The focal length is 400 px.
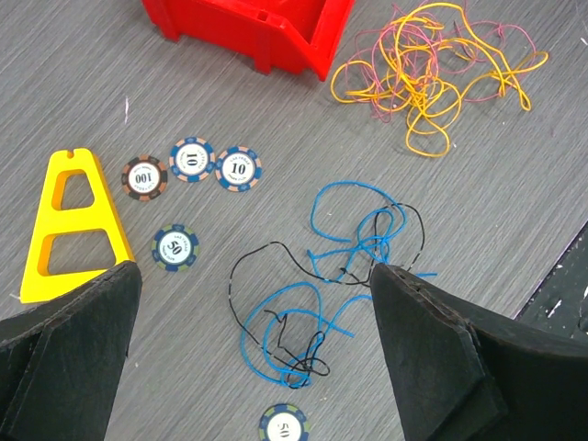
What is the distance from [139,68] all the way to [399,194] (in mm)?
259

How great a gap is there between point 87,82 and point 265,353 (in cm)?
28.7

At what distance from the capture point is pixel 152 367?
319 mm

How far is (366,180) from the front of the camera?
0.350m

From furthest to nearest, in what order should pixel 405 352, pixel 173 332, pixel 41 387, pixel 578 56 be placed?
pixel 578 56 > pixel 173 332 > pixel 405 352 > pixel 41 387

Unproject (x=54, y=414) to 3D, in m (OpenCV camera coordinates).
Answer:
(-0.052, 0.042, 0.082)

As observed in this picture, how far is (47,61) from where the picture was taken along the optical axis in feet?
1.143

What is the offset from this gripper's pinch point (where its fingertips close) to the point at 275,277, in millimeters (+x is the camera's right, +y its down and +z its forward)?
(-4, 29, 186)

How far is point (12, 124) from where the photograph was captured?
13.34 inches

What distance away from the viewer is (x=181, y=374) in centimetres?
31.9

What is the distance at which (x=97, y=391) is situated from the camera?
0.345 feet

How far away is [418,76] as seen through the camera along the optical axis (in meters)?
0.365

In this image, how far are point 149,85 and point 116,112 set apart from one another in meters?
0.038

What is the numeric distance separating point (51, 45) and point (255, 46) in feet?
0.643

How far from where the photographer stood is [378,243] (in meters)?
0.334

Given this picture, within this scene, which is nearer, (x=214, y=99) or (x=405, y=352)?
(x=405, y=352)

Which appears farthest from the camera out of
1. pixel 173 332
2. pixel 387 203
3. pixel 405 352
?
pixel 387 203

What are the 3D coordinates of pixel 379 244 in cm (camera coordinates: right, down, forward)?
(7.1, 2.0, 33.8)

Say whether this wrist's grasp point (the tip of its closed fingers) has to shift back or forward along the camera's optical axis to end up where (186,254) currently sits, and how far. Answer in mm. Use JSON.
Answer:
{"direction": "forward", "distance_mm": 183}

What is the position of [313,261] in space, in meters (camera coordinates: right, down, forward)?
(0.016, 0.033, 0.326)

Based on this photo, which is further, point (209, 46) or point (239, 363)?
point (209, 46)

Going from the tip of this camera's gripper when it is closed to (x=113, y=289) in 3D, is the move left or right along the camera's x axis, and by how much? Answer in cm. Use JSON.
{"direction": "left", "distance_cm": 4.2}

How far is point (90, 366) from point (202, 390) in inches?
9.53

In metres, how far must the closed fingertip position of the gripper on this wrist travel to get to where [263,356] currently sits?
0.200

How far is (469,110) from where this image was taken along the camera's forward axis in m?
0.364

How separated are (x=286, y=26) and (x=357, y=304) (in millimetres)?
223

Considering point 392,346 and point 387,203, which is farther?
point 387,203
